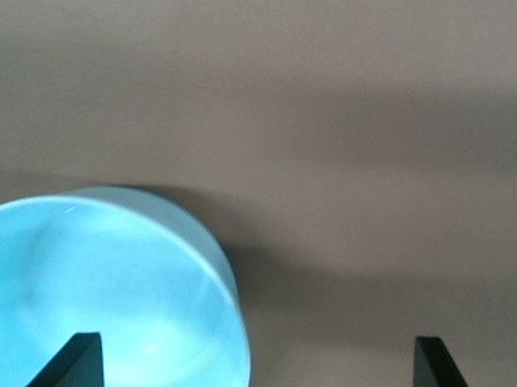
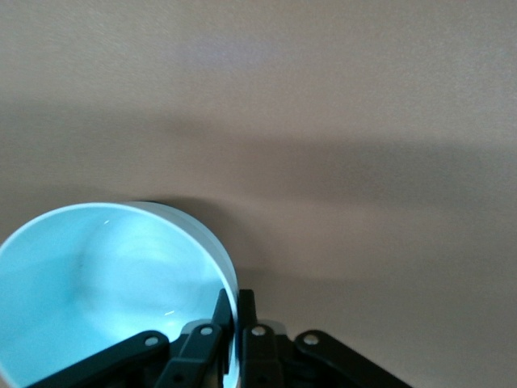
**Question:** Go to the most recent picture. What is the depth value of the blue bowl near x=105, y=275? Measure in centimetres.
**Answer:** 17.7 cm.

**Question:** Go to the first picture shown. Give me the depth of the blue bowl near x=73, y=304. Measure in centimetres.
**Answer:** 23.5 cm.

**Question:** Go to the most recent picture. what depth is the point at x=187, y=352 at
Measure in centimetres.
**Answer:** 10.5 cm.

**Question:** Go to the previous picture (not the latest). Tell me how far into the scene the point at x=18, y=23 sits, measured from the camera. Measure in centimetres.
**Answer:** 20.3 cm.

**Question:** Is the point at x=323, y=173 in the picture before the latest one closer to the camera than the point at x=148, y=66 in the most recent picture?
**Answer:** No.

